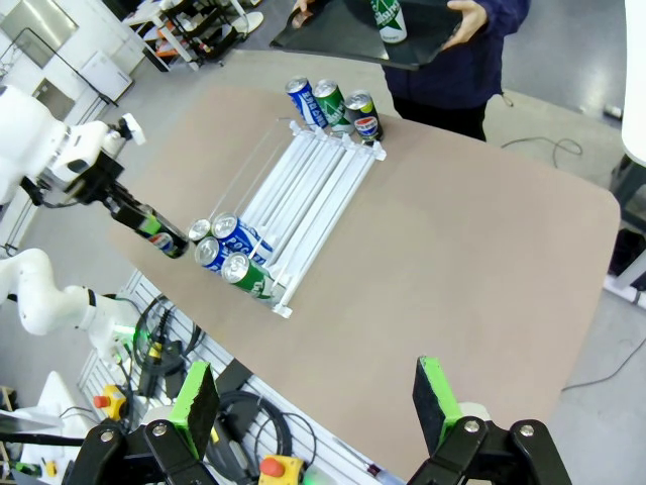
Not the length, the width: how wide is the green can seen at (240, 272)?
about 4.4 cm
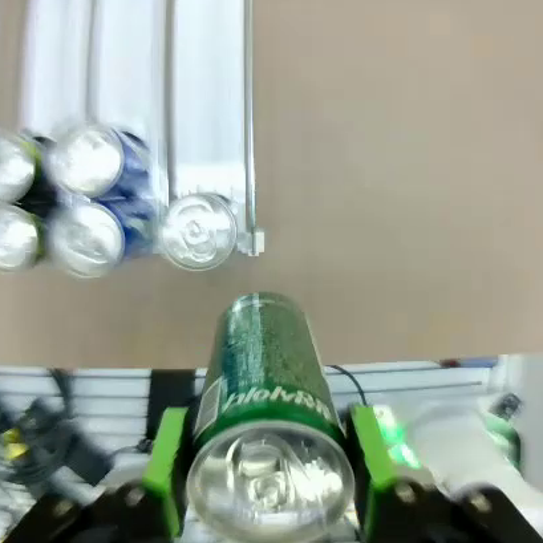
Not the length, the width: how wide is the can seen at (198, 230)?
about 5.1 cm
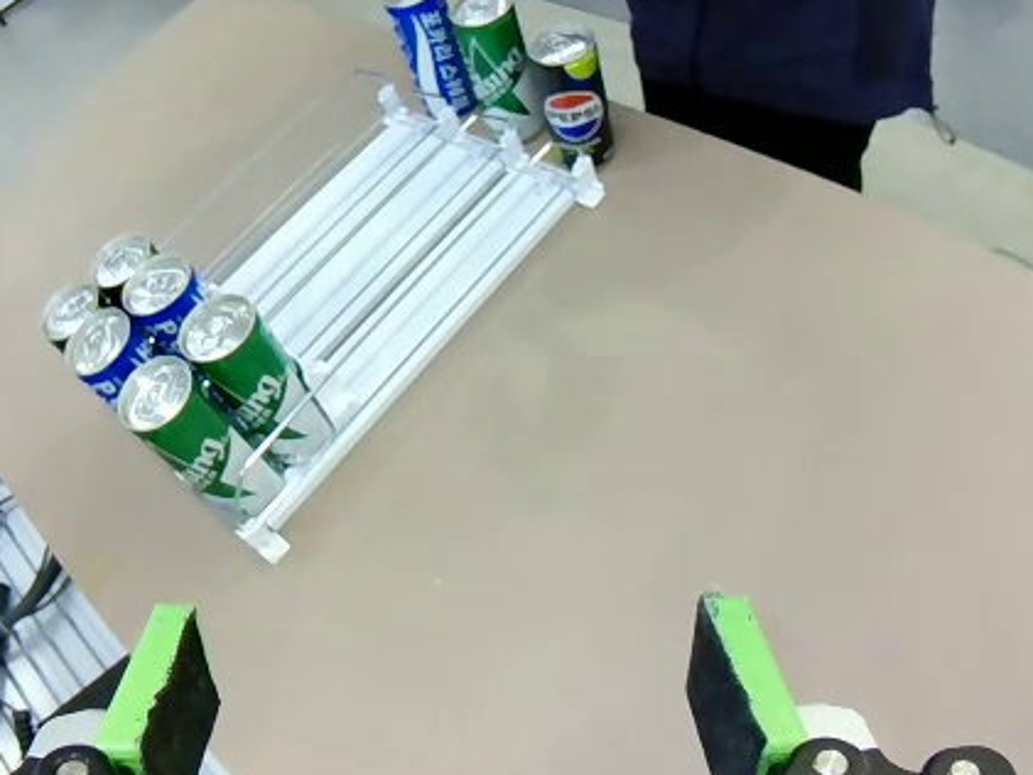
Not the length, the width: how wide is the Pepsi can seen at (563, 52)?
about 4.7 cm
